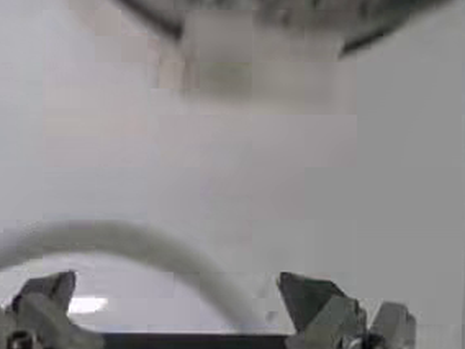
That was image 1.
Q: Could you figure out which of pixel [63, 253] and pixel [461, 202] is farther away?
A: Pixel [461, 202], it's more distant.
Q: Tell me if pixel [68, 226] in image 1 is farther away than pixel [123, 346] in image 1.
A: yes
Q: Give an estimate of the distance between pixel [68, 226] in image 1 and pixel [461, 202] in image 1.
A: It comes to 36.9 cm.
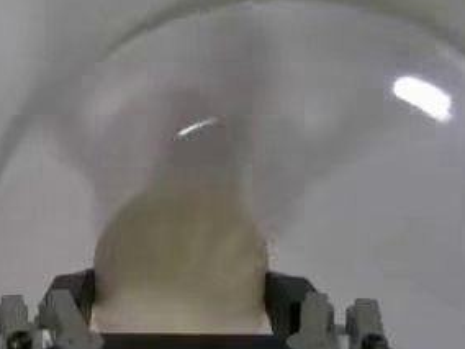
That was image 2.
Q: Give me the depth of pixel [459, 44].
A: 30.8 cm, roughly.
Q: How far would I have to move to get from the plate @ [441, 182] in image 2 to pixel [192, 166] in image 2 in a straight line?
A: About 13.3 cm, straight-line.
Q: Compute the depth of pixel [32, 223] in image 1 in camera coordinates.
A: About 43.0 cm.
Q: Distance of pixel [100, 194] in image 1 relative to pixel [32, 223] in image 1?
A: About 6.2 cm.
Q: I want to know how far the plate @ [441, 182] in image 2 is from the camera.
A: It's roughly 30.3 cm from the lens.
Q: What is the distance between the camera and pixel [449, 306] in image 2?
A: About 31.5 cm.
